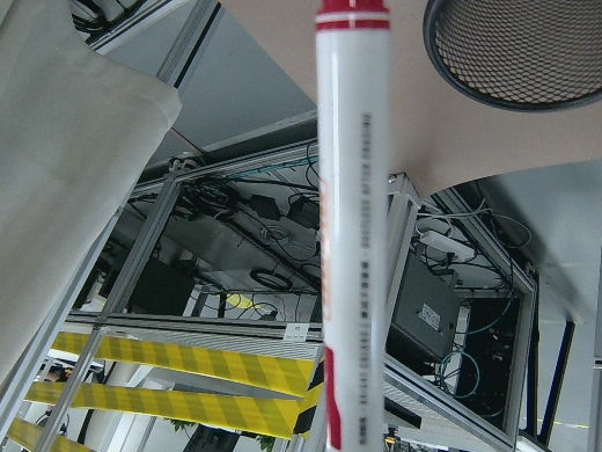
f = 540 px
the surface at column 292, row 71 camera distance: 17 inches
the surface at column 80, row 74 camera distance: 36 inches
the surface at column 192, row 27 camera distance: 45 inches
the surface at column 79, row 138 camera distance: 35 inches
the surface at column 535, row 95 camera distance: 10 inches
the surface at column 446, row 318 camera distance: 88 inches
